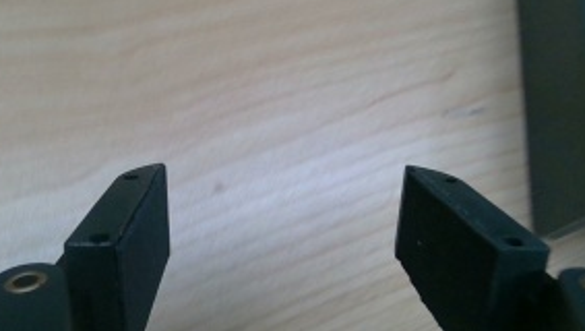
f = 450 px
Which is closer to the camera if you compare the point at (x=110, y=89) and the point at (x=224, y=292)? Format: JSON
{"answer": "point at (x=224, y=292)"}
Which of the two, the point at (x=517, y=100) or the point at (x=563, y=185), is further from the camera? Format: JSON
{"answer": "point at (x=517, y=100)"}
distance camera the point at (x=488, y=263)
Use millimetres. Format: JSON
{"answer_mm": 75}
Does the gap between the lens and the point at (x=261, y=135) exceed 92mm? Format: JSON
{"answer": true}
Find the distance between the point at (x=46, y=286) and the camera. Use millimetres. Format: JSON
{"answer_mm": 62}
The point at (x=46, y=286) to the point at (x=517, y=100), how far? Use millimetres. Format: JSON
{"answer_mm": 211}
